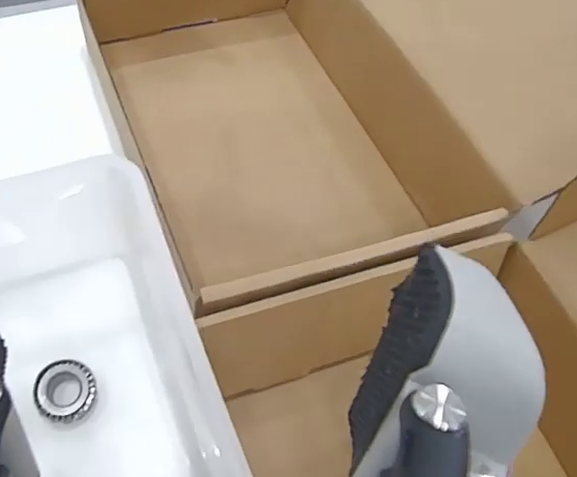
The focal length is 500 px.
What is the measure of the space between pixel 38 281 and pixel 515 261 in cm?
30.6

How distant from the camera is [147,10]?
0.436 m

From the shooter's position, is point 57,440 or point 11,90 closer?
point 57,440

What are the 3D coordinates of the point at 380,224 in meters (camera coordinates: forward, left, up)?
(0.388, -0.065, 0.012)

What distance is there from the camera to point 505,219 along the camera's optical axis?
1.083 feet

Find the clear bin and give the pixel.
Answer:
(8, 198)

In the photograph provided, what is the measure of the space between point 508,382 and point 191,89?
0.390 metres

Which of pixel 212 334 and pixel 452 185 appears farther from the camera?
pixel 452 185

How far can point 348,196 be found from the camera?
397mm

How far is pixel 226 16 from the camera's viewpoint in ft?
1.569

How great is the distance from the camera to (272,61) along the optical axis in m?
0.462

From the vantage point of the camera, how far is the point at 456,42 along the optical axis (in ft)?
1.315

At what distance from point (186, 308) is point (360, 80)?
0.284m

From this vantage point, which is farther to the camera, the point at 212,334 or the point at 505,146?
the point at 505,146

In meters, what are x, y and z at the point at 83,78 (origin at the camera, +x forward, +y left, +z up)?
(0.421, 0.184, 0.146)

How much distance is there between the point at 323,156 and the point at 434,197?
91 millimetres

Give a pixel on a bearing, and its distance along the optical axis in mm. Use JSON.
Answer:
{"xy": [63, 388], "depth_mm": 281}

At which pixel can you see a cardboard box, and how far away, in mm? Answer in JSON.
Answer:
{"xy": [309, 328], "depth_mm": 288}

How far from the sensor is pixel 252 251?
14.00 inches

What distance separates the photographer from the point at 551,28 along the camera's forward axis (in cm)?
40.6
